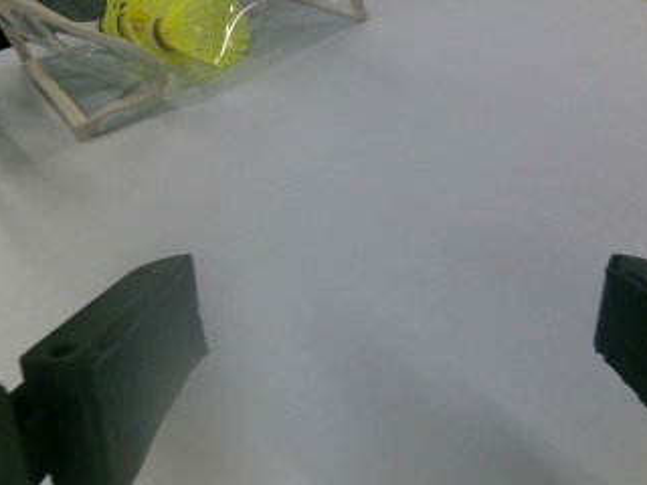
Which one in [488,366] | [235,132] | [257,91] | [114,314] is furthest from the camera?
[257,91]

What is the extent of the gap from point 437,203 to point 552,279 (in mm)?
63

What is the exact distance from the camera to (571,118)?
0.228 m

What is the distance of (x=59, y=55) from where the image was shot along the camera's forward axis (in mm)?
426

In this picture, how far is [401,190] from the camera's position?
0.703 ft

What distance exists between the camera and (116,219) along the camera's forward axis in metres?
0.240

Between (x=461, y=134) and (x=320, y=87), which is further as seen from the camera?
(x=320, y=87)

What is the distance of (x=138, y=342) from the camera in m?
0.070

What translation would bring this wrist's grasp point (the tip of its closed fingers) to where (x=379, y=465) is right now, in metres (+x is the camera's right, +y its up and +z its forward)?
(-0.001, -0.060, 0.017)

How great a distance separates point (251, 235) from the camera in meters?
0.212

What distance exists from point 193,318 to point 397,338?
9.0 centimetres

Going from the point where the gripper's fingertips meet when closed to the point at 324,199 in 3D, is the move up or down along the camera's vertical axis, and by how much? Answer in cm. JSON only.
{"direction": "up", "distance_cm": 2.8}

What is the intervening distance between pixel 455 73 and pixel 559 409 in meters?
0.226

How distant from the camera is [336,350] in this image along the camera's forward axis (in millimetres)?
160

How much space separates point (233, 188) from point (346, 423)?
144 mm

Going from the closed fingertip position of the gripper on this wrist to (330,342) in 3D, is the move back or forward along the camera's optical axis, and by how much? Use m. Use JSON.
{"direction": "forward", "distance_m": 0.051}

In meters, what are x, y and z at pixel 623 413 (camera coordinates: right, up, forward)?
(0.090, -0.052, 0.125)

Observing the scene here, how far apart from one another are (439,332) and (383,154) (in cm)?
11.4

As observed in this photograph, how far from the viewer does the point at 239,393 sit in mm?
156

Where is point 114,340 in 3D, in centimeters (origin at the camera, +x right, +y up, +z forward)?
(-3.0, -1.4, 6.5)

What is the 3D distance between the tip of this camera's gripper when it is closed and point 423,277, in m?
0.068

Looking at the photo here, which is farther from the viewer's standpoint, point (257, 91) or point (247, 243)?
point (257, 91)

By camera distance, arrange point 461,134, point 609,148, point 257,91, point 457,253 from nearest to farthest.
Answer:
point 457,253
point 609,148
point 461,134
point 257,91

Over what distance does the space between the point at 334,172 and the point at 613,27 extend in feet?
0.769

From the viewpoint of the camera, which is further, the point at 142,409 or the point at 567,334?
the point at 567,334

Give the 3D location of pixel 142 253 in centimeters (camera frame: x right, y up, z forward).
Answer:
(-8.6, -0.5, 21.7)

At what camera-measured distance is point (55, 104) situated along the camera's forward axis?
337 mm
